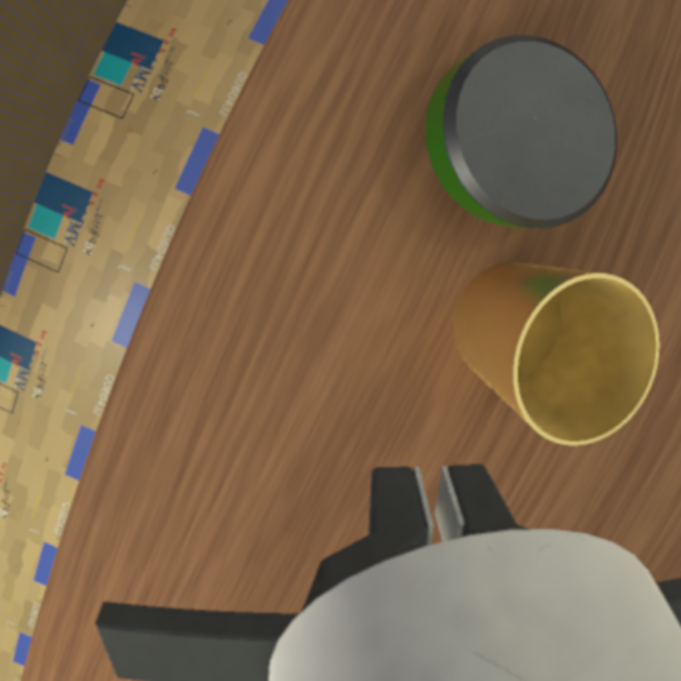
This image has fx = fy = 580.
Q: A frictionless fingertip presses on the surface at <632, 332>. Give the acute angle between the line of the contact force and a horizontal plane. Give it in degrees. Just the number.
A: 3
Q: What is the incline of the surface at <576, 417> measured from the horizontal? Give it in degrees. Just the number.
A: 87
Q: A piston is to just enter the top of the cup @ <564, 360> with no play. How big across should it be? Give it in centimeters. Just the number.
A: 6.3
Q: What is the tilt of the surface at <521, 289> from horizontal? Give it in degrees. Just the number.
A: 87
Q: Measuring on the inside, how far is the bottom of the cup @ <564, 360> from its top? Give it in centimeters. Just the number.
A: 7.4
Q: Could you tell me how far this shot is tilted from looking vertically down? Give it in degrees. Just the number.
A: 15
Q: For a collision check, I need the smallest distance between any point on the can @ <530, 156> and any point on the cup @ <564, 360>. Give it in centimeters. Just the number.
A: 1.6
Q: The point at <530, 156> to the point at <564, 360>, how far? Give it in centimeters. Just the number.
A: 10.1
